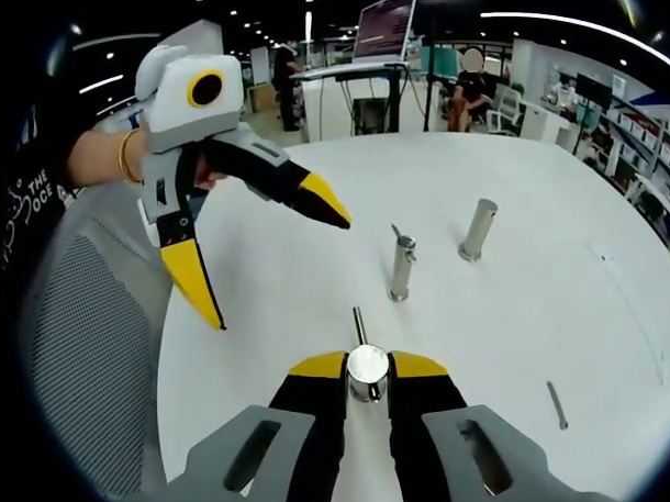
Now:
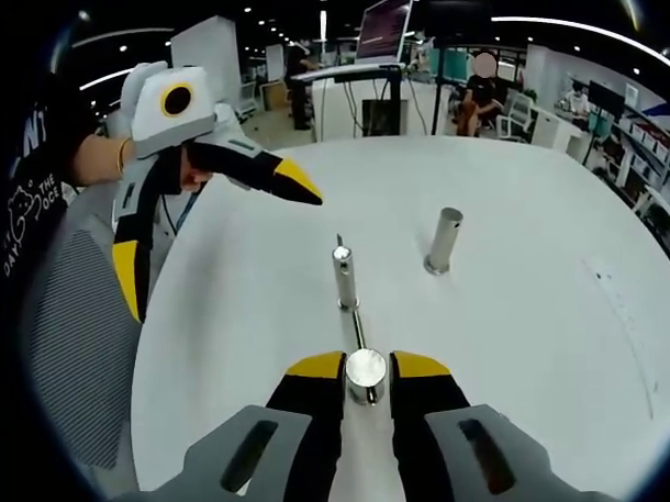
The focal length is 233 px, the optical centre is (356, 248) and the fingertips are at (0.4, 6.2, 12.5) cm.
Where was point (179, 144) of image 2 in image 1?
[201, 139]
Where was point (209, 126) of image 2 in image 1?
[234, 123]
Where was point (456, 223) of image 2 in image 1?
[492, 213]
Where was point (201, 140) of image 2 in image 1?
[223, 138]
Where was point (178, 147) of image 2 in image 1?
[199, 143]
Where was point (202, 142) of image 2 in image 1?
[223, 140]
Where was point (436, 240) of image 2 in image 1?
[472, 228]
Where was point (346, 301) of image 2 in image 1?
[397, 290]
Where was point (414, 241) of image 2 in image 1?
[444, 231]
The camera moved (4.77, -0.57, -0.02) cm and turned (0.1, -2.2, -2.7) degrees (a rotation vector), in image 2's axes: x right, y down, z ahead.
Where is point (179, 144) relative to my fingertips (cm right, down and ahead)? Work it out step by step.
In image 1: (201, 139)
Lens distortion: too large to triangulate
Estimated depth ≈ 13.6 cm
Right of the camera ≈ -14.7 cm
Down from the camera ≈ -8.6 cm
From the fingertips = (right, down, depth) − fingertips = (-14.7, -8.6, 13.6) − (0.4, 6.2, 12.5) = (-15.1, -14.8, 1.1) cm
If I closed now, would that point be between the fingertips? no
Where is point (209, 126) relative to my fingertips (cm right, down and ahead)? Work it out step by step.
In image 1: (234, 123)
Lens distortion: too large to triangulate
Estimated depth ≈ 14.9 cm
Right of the camera ≈ -12.6 cm
Down from the camera ≈ -10.4 cm
From the fingertips = (right, down, depth) − fingertips = (-12.6, -10.4, 14.9) − (0.4, 6.2, 12.5) = (-13.0, -16.6, 2.4) cm
If I closed now, would that point be between the fingertips? no
